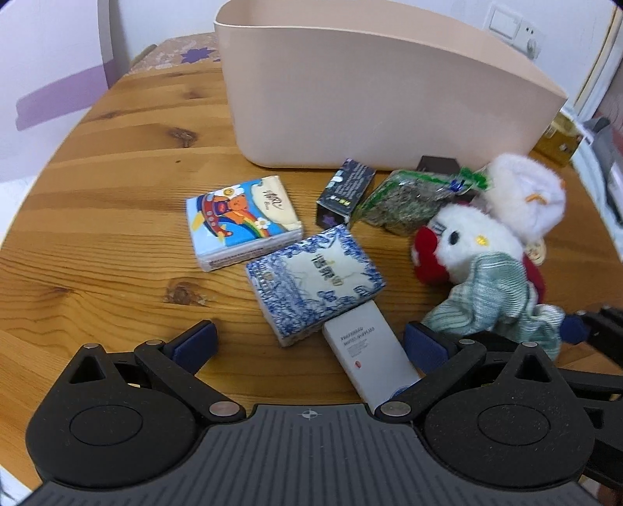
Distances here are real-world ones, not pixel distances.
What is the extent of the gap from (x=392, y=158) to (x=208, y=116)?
190mm

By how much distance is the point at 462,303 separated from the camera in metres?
0.12

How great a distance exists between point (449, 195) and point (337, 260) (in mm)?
79

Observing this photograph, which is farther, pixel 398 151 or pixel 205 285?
pixel 398 151

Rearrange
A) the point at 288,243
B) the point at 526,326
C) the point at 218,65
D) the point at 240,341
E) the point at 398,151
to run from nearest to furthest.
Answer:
the point at 526,326 < the point at 240,341 < the point at 288,243 < the point at 398,151 < the point at 218,65

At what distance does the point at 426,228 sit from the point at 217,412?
0.483 ft

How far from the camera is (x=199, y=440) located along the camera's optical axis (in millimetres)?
49

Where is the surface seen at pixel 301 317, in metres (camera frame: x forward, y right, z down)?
(0.141, -0.004, 0.031)

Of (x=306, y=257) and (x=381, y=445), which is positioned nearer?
(x=381, y=445)

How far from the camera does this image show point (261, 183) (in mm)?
183

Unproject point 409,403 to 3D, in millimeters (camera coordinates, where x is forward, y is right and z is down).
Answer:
(62, 24, 37)

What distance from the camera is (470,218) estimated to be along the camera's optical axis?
0.15m

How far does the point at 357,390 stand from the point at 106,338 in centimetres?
15.2

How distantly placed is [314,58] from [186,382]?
0.518 feet

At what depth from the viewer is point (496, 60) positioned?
0.23 meters

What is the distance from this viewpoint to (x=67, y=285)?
0.520 feet

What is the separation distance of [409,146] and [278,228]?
0.372ft

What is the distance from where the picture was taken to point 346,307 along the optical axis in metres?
0.15

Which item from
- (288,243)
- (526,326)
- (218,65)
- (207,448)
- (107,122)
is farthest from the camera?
(218,65)

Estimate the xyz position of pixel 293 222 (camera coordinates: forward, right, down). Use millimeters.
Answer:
(172, -10, -19)

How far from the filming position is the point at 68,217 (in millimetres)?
190

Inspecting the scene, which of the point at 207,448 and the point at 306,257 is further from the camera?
the point at 306,257

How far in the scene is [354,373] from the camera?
5.22 inches
